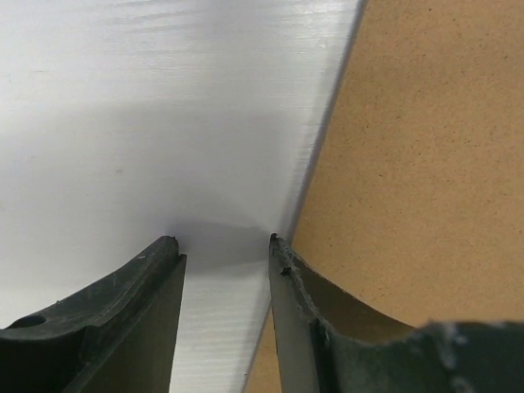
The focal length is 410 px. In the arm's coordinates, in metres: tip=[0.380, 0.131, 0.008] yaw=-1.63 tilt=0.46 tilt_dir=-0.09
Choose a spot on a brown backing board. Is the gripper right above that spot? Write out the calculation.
Brown backing board: pixel (472, 212)
Going straight down, the gripper lands at: (223, 244)
Offset right in the picture ~ 0.087 m
Offset up in the picture ~ 0.014 m
Picture right, in the arm's axes = (cos(yaw), sin(yaw)) = (cos(-1.63), sin(-1.63)) = (-0.059, -0.998)
Picture up, in the arm's axes = (-sin(yaw), cos(yaw)) = (0.998, -0.059)
Move = offset right * picture right + offset up * picture up = 0.087 * (-0.059, -0.998) + 0.014 * (0.998, -0.059) = (0.009, -0.088) m
Target = tip + move = (0.380, 0.131) + (0.009, -0.088) = (0.389, 0.043) m
Length of the move = sqrt(0.009**2 + (-0.088)**2) = 0.088 m
Lined up (within 0.02 m)? 0.088 >= 0.02, so no
